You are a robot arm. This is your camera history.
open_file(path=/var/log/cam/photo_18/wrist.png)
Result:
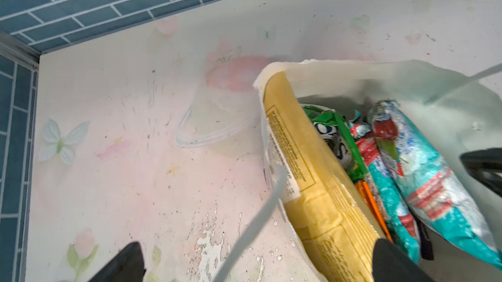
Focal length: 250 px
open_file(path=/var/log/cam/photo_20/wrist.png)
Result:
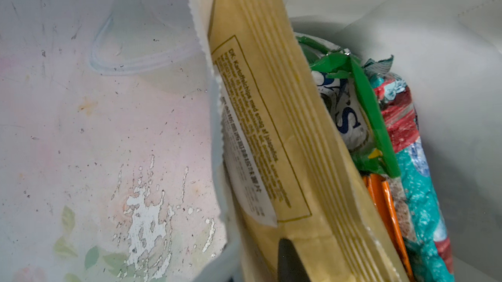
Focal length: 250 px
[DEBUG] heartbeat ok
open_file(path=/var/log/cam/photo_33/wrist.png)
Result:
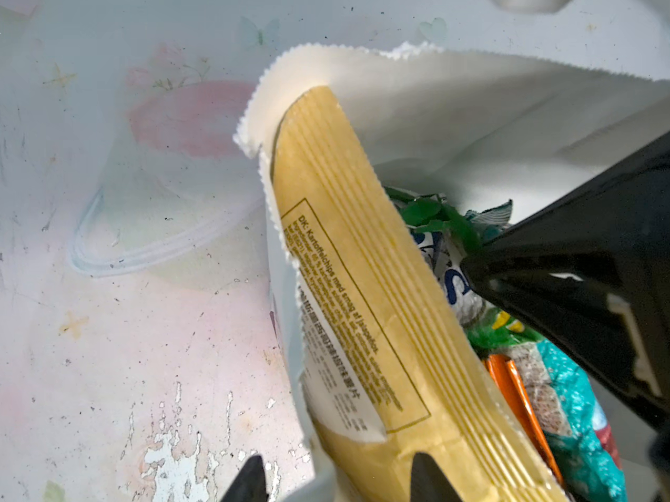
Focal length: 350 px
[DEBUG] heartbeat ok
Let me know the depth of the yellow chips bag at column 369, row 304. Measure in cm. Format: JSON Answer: {"answer_cm": 10.7}
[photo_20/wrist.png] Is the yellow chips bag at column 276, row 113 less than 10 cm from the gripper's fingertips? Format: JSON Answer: {"answer": true}
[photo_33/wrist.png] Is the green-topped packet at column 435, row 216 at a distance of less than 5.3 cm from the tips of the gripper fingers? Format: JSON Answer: {"answer": false}
